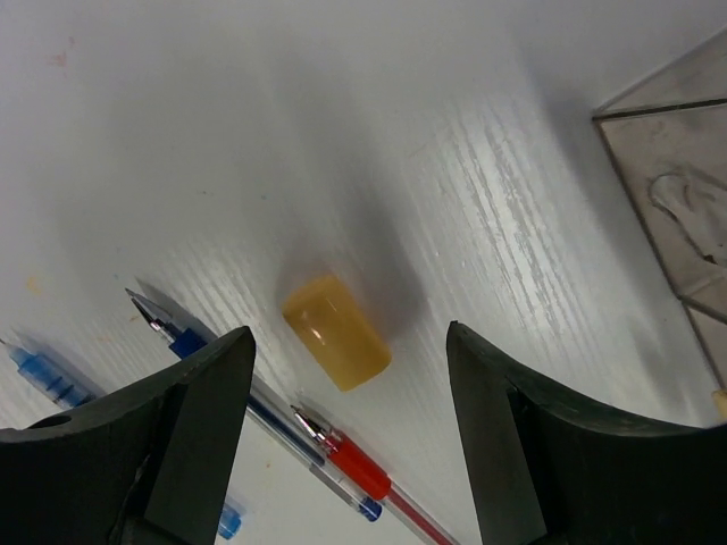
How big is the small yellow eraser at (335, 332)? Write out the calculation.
Actual size ≈ 4.1 cm
Edges: (304, 286), (368, 380)
Size in pixels = √((368 - 304)² + (380 - 286)²) = 114 px
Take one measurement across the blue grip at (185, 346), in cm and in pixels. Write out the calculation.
Actual size ≈ 1.0 cm
Edges: (177, 355), (197, 335)
Size in pixels = √((197 - 177)² + (355 - 335)²) = 28 px
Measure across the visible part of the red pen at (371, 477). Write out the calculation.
Actual size ≈ 1.2 cm
Edges: (361, 489), (380, 468)
Size in pixels = √((380 - 361)² + (489 - 468)²) = 28 px
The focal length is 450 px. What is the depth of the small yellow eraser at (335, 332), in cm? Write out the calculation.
Depth = focal length · actual size / size in pixels = 450 · 4.1 / 114 = 16.2 cm
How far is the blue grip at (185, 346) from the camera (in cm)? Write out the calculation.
Depth = focal length · actual size / size in pixels = 450 · 1.0 / 28 = 16.1 cm
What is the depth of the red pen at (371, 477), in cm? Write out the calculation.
Depth = focal length · actual size / size in pixels = 450 · 1.2 / 28 = 19.3 cm
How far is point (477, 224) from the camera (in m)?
0.16
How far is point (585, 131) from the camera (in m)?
0.15
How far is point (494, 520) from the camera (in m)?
0.10
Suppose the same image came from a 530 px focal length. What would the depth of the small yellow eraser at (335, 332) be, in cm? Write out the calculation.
Depth = focal length · actual size / size in pixels = 530 · 4.1 / 114 = 19.1 cm
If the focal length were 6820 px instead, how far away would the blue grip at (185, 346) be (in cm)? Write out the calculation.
Depth = focal length · actual size / size in pixels = 6820 · 1.0 / 28 = 243.6 cm
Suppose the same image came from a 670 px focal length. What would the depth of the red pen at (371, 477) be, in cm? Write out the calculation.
Depth = focal length · actual size / size in pixels = 670 · 1.2 / 28 = 28.7 cm
